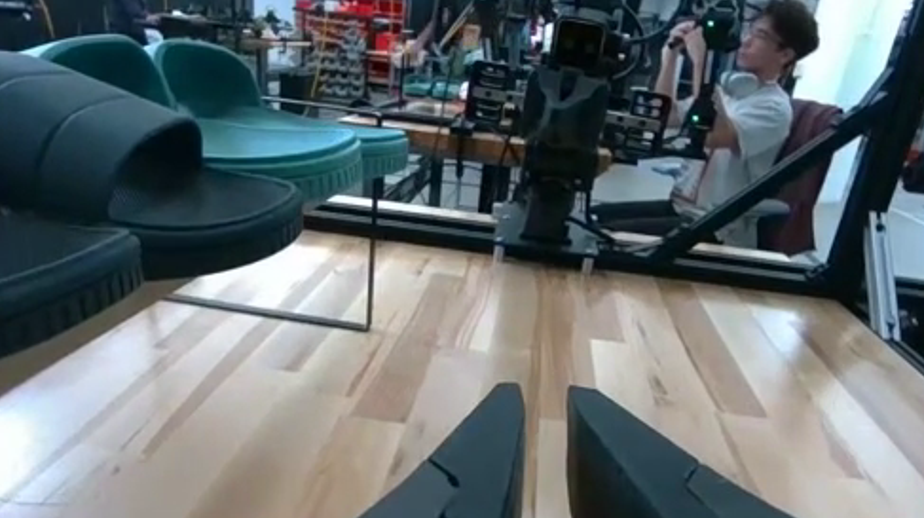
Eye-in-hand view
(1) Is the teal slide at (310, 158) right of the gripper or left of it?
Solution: Left
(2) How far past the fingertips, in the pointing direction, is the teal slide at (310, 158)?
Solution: About 8.4 inches
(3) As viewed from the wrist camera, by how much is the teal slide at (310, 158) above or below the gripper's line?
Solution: Up by 0.9 inches
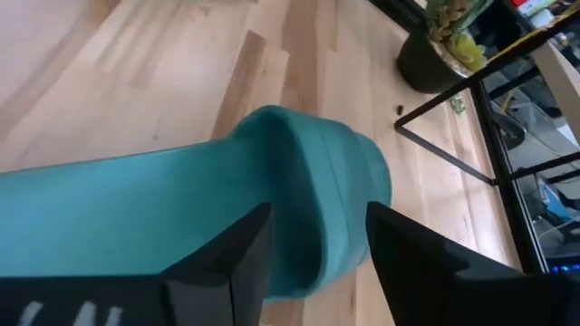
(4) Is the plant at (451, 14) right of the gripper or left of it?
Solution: Right
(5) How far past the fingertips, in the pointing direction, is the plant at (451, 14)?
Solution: About 11.3 inches
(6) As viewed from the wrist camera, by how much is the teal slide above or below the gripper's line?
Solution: Down by 0.4 inches
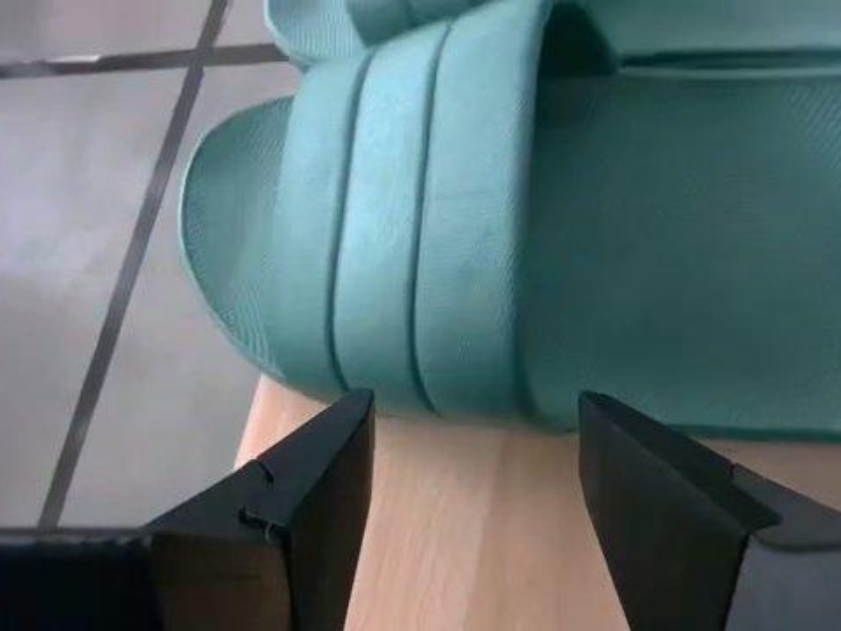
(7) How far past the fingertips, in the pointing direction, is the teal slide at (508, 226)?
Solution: About 0.6 inches
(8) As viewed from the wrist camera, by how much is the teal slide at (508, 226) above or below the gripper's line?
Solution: Up by 1.3 inches
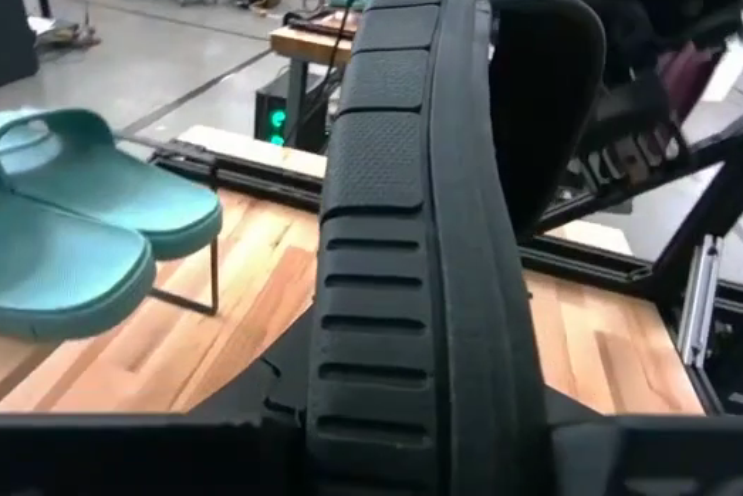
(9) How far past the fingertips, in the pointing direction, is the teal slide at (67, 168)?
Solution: About 10.3 inches
